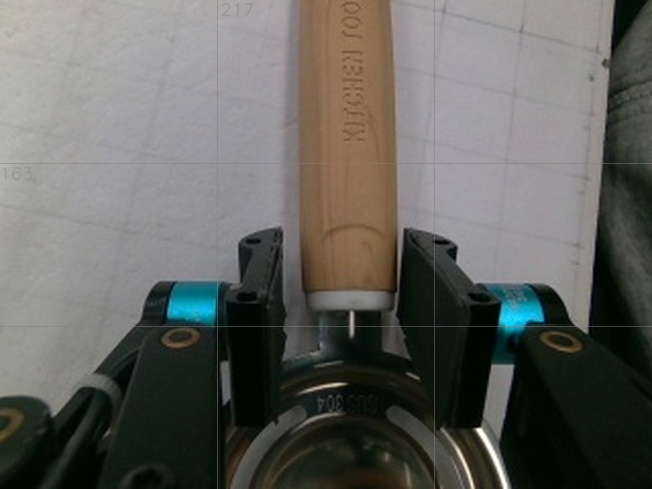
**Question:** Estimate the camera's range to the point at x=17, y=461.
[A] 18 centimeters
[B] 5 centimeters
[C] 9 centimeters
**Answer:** [B]

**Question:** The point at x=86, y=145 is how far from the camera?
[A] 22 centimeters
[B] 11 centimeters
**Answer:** [B]

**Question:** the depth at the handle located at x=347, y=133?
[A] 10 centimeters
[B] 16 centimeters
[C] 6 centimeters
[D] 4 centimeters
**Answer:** [A]

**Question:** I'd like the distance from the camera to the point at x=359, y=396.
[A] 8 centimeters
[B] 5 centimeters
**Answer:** [A]

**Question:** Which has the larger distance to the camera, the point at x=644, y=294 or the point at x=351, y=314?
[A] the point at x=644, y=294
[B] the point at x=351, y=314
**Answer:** [A]

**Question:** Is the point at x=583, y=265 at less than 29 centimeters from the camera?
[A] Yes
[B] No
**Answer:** [A]

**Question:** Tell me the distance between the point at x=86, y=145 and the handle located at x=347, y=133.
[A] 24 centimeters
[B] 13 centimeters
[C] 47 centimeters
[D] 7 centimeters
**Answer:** [D]

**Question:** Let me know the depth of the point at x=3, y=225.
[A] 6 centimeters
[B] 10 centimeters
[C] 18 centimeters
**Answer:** [B]

